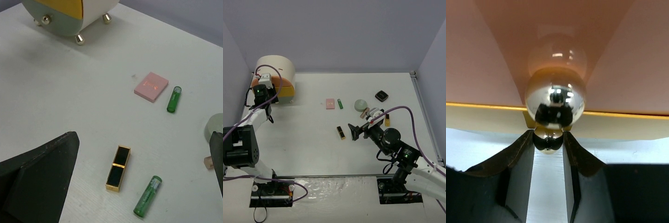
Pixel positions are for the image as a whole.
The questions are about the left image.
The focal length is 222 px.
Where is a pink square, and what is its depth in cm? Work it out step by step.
Pixel: (151, 86)
Endpoints: (142, 79), (160, 93)
Span in the image = sqrt((160 - 142)^2 + (93 - 79)^2) = 23 px
Actual span ≈ 5.5 cm
Depth = focal length * actual span / span in the image = 222 * 5.5 / 23 = 53.1 cm
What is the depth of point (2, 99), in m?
0.461
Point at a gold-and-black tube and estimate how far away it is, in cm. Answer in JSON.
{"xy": [118, 167], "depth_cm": 37.0}
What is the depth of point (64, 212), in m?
0.341
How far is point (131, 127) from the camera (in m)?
0.446
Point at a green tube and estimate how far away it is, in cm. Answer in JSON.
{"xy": [174, 99], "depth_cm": 48.0}
